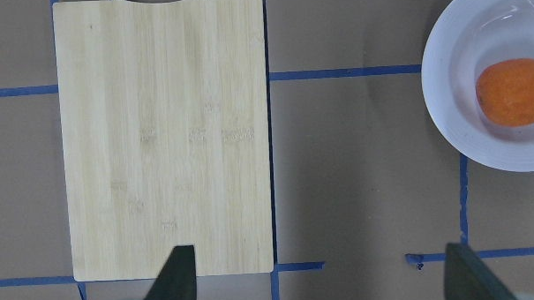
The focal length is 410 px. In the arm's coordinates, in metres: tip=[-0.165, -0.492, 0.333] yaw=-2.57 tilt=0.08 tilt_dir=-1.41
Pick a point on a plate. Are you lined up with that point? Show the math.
Plate: at (508, 16)
Spot straight below the gripper: (288, 145)
Offset right in the picture ≈ 0.256 m
Offset up in the picture ≈ 0.147 m
Picture right, in the arm's axes = (cos(yaw), sin(yaw)) = (cos(-2.57), sin(-2.57)) = (-0.841, -0.541)
Picture up, in the arm's axes = (-sin(yaw), cos(yaw)) = (0.541, -0.841)
Move = offset right × picture right + offset up × picture up = 0.256 × (-0.841, -0.541) + 0.147 × (0.541, -0.841) = (-0.136, -0.262) m
Target = tip + move = (-0.165, -0.492) + (-0.136, -0.262) = (-0.301, -0.754) m
Length of the move = √((-0.136)² + (-0.262)²) = 0.295 m
Lined up (within 0.02 m)? 0.295 ≥ 0.02, so no
